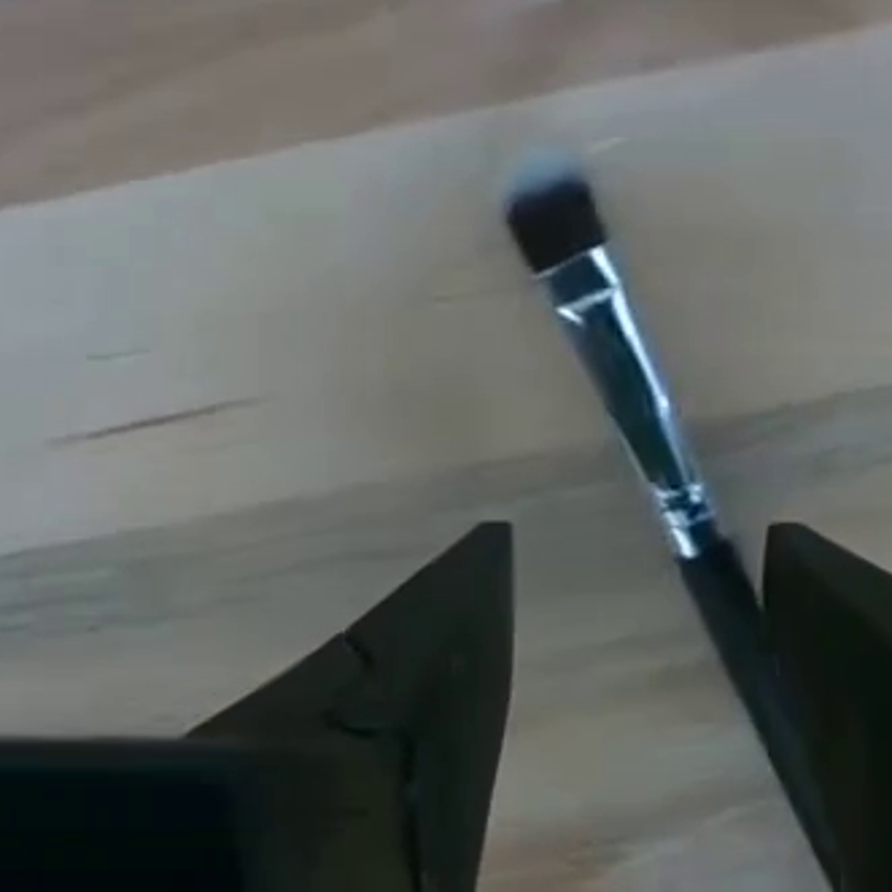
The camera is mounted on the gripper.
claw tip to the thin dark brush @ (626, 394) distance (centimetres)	2
